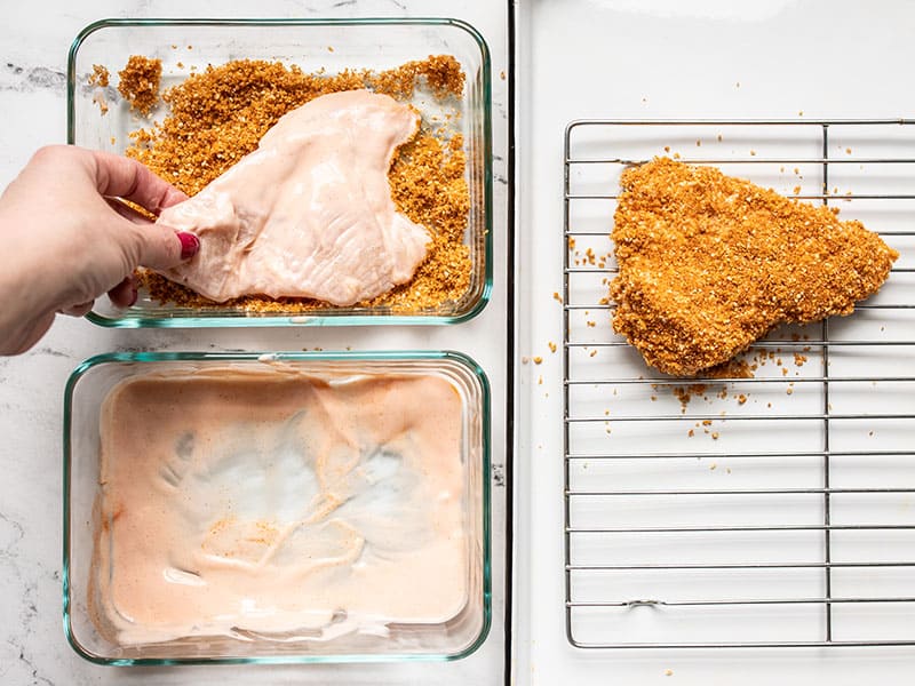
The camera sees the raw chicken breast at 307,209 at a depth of 678 millimetres.
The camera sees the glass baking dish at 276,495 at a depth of 696 millimetres.
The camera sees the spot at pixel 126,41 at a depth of 694 millimetres.
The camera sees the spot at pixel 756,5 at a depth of 694 millimetres.
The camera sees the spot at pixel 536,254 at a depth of 689 millimetres.
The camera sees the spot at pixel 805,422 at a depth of 691 millimetres.
